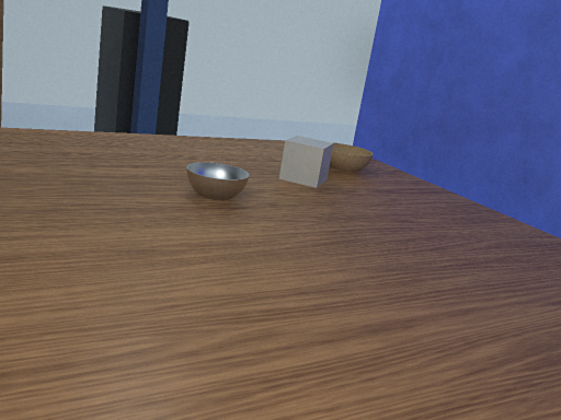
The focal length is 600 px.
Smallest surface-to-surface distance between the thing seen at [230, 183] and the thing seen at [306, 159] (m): 0.122 meters
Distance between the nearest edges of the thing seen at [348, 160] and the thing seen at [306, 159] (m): 0.074 meters
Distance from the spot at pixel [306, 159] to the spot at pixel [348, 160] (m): 0.146 meters
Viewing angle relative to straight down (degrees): 73 degrees
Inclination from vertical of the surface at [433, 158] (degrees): 0 degrees
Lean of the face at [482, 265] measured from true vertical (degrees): 90 degrees
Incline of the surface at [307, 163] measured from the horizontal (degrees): 90 degrees
